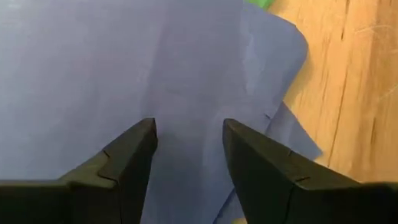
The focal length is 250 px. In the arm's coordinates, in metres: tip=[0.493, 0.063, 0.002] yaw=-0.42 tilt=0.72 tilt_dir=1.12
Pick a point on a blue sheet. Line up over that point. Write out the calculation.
Blue sheet: at (31, 48)
Where the gripper would land: (185, 134)
Gap right in the image ≈ -0.077 m
Gap up in the image ≈ 0.043 m
Image right, in the arm's axes = (cos(yaw), sin(yaw)) = (cos(-0.42), sin(-0.42)) = (0.913, -0.408)
Image up, in the arm's axes = (-sin(yaw), cos(yaw)) = (0.408, 0.913)
Move = gap right × image right + gap up × image up = -0.077 × (0.913, -0.408) + 0.043 × (0.408, 0.913) = (-0.053, 0.071) m
Goal = tip + move = (0.493, 0.063) + (-0.053, 0.071) = (0.440, 0.134) m
Distance to move = √((-0.053)² + 0.071²) = 0.089 m
Lined up to begin with (within 0.02 m)? 0.089 ≥ 0.02, so no
